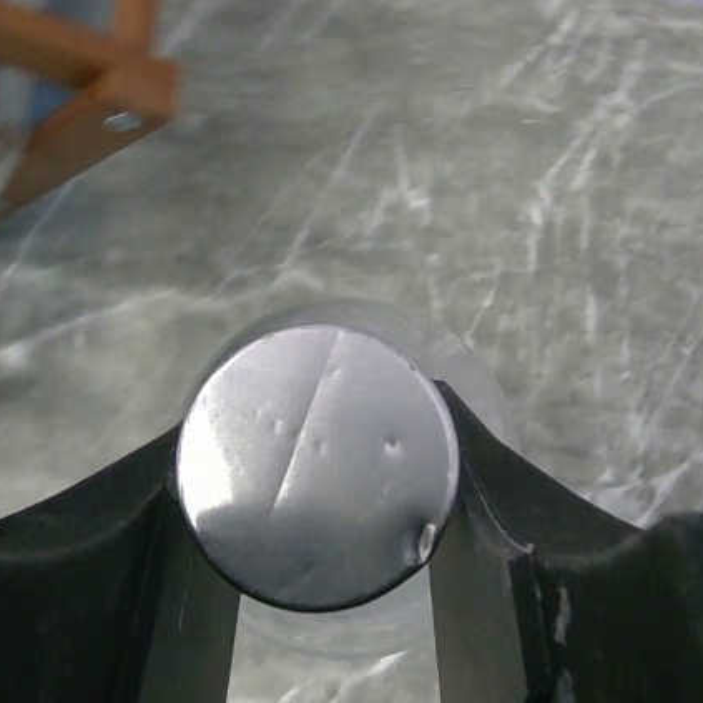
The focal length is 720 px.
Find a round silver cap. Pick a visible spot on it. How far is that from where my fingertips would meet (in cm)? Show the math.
Where the fingertips would meet: pixel (339, 391), depth ≈ 14.9 cm
Round silver cap: pixel (316, 444), depth ≈ 8.5 cm
Forward = object depth − fingertip depth = 8.5 − 14.9 = -6.4 cm
Right of the fingertips ≈ 0.0 cm
Down from the fingertips ≈ -0.2 cm
Total distance = √(forward² + right² + down²) = √((-6.4)² + 0.0² + (-0.2)²) = 6.4 cm
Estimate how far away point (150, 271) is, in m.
0.352
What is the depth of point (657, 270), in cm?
34.1
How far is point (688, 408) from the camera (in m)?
0.327
